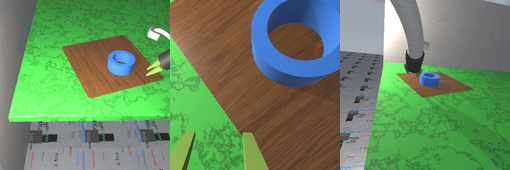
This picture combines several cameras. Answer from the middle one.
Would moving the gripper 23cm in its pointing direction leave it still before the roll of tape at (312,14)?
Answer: No.
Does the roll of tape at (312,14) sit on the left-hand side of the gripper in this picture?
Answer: No.
